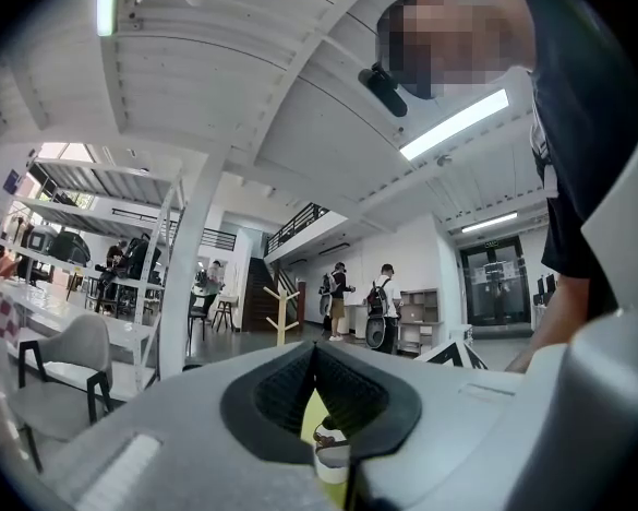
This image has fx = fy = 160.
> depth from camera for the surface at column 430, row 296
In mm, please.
It's roughly 2586 mm from the lens.
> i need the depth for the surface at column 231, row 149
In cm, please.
Depth: 174.5 cm.
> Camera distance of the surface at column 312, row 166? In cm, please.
I'd estimate 212.9 cm.
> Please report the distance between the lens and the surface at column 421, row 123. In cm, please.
Looks like 132.9 cm.
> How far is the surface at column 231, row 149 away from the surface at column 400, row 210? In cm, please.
Around 299.2 cm.
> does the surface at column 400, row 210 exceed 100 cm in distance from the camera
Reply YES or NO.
YES
